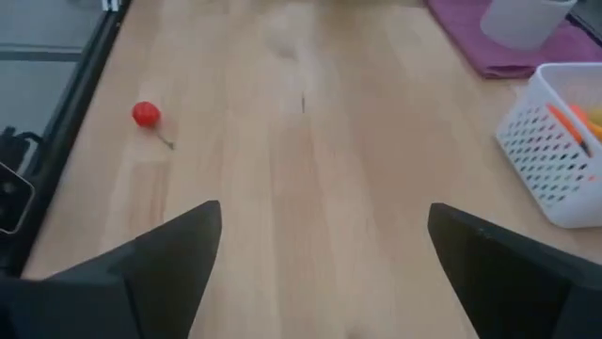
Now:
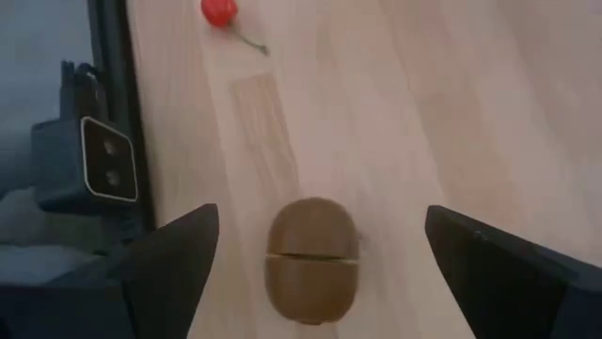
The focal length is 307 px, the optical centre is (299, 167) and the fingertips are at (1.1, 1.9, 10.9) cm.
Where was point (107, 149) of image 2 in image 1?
[6, 188]
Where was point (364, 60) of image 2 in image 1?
[243, 165]
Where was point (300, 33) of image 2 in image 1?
[202, 139]
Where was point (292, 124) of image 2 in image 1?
[172, 201]
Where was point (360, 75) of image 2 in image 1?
[237, 175]
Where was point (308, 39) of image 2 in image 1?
[206, 144]
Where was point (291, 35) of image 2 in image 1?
[195, 139]
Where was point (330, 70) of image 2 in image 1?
[216, 169]
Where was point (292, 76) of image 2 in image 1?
[185, 167]
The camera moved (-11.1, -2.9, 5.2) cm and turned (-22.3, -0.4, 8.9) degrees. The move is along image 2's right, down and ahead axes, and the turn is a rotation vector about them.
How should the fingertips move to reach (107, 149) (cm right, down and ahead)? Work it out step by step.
In image 1: (6, 188)
Lens distortion: small
With the camera's turn undone = (6, 188) rotated by (22.3, 0.4, -8.9) degrees = (1, 113)
Parallax in x = 1 - 107 = -106 px
Pixels from centre = 1 - 299 = -298 px
Depth = (focal length × move right - pixels from centre × move ahead) / parallax = (307 × (-11.1) - (-298) × 5.2) / (-106) = (-3407.7 - (-1549.6)) / (-106) = -1858.1 / (-106) = 17.5 cm
Right of the camera ≈ -11.1 cm
Down from the camera ≈ -1.1 cm
From the fingertips = (right, down, depth) - fingertips = (-11.1, -1.1, 17.5) - (1.1, 1.9, 10.9) = (-12.2, -3.0, 6.6) cm
Would closing now pinch that exact spot? no
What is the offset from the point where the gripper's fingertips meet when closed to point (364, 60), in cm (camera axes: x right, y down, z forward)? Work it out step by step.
In image 1: (243, 165)
Lens distortion: small
With the camera's turn undone = (243, 165) rotated by (22.3, 0.4, -8.9) degrees = (232, 49)
Parallax in x = 232 - 364 = -132 px
Pixels from centre = 232 - 299 = -67 px
Depth = (focal length × move right - pixels from centre × move ahead) / parallax = (307 × (-11.1) - (-67) × 5.2) / (-132) = (-3407.7 - (-348.4)) / (-132) = -3059.3 / (-132) = 23.2 cm
Right of the camera = (x - centre x) × depth / focal length = (364 - 299) × 23.2 / 307 = 4.9 cm
Down from the camera = (y - centre y) × depth / focal length = (60 - 167) × 23.2 / 307 = -8.1 cm
From the fingertips = (right, down, depth) - fingertips = (4.9, -8.1, 23.2) - (1.1, 1.9, 10.9) = (3.8, -10.0, 12.3) cm
Would closing now pinch that exact spot? no
